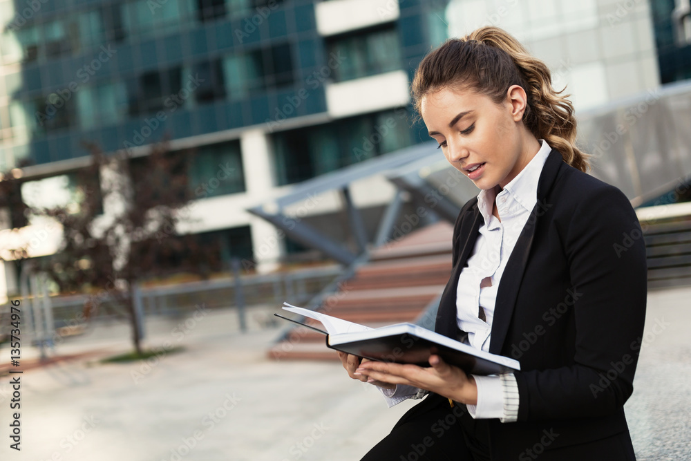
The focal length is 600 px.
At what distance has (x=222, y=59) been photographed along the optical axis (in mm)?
23438

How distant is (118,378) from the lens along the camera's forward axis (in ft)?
24.2

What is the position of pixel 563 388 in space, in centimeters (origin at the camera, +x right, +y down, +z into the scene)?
(48, 35, 133)

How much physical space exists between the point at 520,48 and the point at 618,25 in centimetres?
2297

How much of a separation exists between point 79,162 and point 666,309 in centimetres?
2329

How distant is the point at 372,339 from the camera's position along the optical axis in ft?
4.16

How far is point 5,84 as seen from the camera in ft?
83.7

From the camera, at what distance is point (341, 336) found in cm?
134

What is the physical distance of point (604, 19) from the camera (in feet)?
71.4

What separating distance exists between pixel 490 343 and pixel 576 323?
0.23m

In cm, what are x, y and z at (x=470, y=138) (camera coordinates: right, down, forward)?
(32, -24, 154)

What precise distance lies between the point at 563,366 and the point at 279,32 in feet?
75.2

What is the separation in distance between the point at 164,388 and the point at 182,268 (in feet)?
12.3

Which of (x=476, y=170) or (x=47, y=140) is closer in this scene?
(x=476, y=170)

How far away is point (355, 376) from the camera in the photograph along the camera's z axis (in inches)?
63.1

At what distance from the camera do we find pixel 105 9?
24.7m

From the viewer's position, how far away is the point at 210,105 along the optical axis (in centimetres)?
2325

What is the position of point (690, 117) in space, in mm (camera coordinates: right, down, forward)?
(4859, -1595, 8492)

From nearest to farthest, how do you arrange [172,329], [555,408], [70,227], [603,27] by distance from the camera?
1. [555,408]
2. [70,227]
3. [172,329]
4. [603,27]

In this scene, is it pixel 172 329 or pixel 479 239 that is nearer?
pixel 479 239

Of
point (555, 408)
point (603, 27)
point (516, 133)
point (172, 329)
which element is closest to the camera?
point (555, 408)

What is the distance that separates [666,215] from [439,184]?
5.76 metres
